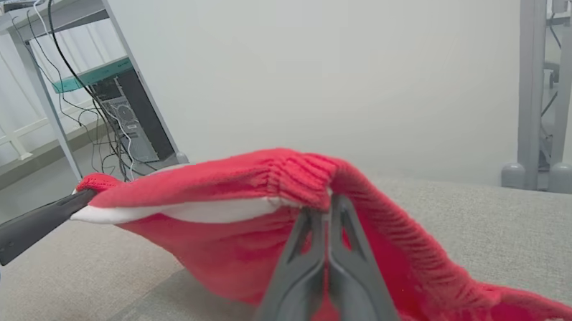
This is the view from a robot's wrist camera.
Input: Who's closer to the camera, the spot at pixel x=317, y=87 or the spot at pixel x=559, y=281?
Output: The spot at pixel x=559, y=281 is closer.
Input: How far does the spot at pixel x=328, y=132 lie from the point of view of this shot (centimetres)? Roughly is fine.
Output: Maybe 78 cm.
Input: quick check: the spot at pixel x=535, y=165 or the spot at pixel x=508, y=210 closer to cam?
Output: Going with the spot at pixel x=508, y=210.
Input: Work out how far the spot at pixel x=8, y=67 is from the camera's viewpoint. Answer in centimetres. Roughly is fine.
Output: 190 cm or so.
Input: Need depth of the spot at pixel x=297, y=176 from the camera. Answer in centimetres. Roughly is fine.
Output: The camera is 11 cm from the spot at pixel x=297, y=176.
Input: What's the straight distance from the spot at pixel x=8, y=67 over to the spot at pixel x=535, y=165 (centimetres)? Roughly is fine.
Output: Approximately 231 cm.
